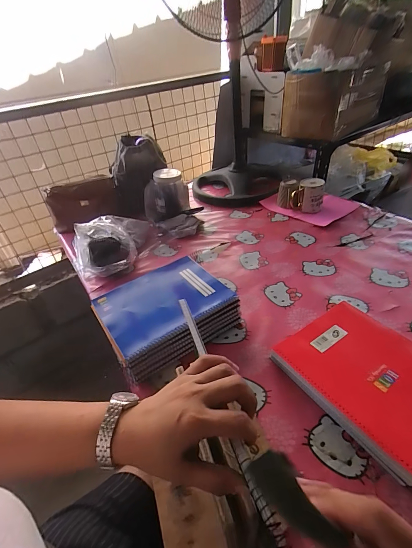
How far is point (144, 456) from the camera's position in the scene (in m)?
0.250

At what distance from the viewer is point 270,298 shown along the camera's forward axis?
67.8cm

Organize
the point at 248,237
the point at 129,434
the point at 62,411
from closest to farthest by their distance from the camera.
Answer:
1. the point at 129,434
2. the point at 62,411
3. the point at 248,237

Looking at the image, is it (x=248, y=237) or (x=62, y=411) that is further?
(x=248, y=237)

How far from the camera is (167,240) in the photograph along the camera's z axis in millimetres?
933

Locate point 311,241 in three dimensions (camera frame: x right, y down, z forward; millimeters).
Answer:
(311, -96, 845)

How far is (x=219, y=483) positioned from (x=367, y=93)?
1.292 metres

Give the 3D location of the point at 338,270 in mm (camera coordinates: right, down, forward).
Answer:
(335, -9, 728)

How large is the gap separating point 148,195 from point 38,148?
39.7 cm

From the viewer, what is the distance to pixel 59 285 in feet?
4.089

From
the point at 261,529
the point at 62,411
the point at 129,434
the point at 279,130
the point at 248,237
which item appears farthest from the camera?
the point at 279,130

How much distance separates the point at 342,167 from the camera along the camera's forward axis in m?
1.157

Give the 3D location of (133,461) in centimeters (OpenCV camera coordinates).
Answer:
(-6.4, 16.6, 25.4)

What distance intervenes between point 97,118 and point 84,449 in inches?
43.51

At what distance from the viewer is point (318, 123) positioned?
103.2 centimetres

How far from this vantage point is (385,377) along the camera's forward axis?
448 millimetres

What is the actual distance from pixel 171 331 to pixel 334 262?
479 millimetres

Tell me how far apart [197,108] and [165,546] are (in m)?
1.392

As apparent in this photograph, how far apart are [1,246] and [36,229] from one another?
130 mm

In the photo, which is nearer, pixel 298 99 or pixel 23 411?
pixel 23 411

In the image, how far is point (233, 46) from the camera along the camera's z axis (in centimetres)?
88.9

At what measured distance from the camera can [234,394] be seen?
260mm

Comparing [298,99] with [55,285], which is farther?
[55,285]
